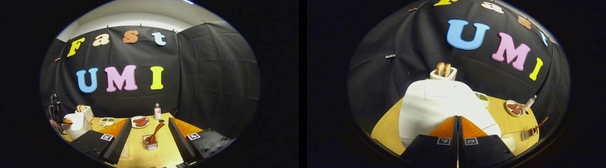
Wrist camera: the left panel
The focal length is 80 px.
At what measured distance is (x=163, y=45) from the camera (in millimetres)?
939

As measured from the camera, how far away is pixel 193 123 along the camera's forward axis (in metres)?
0.759

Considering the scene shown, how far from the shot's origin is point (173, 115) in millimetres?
1023

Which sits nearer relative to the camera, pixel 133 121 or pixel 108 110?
pixel 133 121

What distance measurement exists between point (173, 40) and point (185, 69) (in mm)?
628

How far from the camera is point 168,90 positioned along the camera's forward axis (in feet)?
3.169

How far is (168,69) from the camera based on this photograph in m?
0.949

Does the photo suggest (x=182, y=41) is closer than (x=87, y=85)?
No

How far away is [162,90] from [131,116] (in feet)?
1.765

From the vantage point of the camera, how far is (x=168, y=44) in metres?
0.964

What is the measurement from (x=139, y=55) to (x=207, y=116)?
3.807ft

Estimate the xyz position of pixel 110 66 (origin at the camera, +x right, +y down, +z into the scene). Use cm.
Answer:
(-44.6, -23.9, 72.3)

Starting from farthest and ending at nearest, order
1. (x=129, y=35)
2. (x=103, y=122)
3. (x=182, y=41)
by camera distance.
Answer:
1. (x=182, y=41)
2. (x=129, y=35)
3. (x=103, y=122)

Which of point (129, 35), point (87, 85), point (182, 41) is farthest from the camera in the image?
point (182, 41)

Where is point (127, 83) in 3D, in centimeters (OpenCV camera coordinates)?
(-25.4, -3.5, 79.7)

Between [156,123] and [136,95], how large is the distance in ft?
1.377

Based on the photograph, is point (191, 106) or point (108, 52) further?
point (191, 106)

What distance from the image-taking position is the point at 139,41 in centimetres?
82.2

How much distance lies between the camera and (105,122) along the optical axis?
0.555m

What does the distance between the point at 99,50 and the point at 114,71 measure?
14.87 inches

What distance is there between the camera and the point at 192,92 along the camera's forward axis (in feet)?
2.779

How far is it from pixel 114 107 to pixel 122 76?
419 mm

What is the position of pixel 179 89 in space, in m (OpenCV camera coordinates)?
(0.420, 0.053, 1.026)
